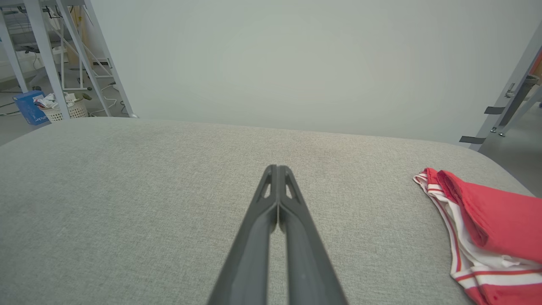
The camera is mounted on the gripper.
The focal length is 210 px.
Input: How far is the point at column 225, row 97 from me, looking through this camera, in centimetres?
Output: ~69.6 centimetres.
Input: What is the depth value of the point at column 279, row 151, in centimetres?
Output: ~38.1 centimetres.
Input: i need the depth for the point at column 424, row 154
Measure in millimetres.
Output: ~388 millimetres.
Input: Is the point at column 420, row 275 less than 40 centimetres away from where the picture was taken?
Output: Yes.
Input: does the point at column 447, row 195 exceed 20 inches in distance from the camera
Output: No.
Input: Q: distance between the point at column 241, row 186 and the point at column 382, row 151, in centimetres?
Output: ~27.4 centimetres.
